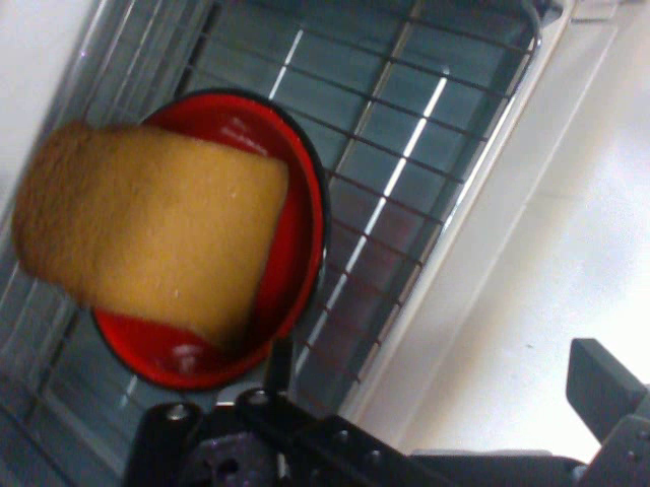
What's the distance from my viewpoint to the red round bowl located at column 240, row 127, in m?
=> About 0.355 m.
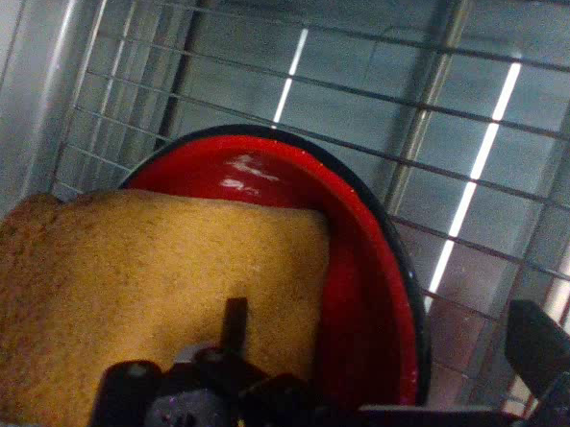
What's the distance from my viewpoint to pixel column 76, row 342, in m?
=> About 0.225 m.
